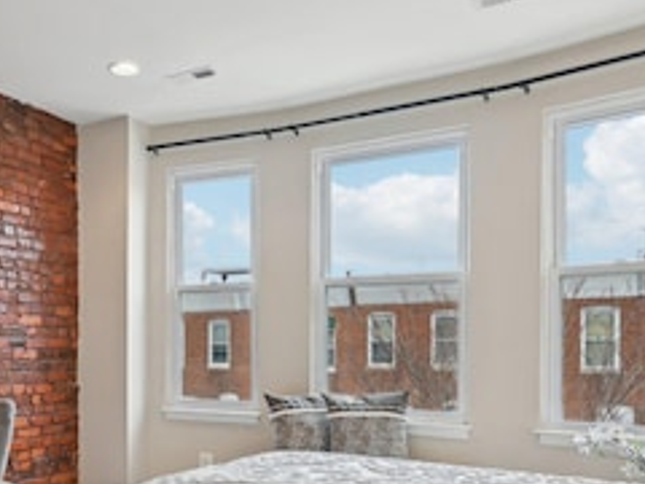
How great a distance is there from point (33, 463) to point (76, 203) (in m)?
1.83

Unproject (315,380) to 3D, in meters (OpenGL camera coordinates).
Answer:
(-0.07, -0.87, -4.54)

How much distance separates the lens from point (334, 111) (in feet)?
15.5

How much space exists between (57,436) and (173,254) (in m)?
1.50

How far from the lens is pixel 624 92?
13.8ft

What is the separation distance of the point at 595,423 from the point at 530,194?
1220mm

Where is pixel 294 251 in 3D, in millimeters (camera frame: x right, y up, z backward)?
(-218, -74, -4724)

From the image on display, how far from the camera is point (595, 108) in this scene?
4286 millimetres

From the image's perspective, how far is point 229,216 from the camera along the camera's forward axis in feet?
16.3

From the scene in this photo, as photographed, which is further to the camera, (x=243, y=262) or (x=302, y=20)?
(x=243, y=262)

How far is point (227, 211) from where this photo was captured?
497 centimetres

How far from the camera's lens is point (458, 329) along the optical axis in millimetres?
4384

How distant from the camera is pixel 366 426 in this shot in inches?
161

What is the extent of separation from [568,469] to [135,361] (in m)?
2.56

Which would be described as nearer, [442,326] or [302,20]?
[302,20]

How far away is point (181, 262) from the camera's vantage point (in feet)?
16.3

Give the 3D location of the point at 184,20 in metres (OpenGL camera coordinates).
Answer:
(-0.68, 1.04, -3.52)

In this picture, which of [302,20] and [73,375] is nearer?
[302,20]

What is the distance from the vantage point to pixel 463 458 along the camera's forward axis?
13.8 feet

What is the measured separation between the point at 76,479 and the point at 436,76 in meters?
3.36

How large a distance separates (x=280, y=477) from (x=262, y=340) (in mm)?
2576
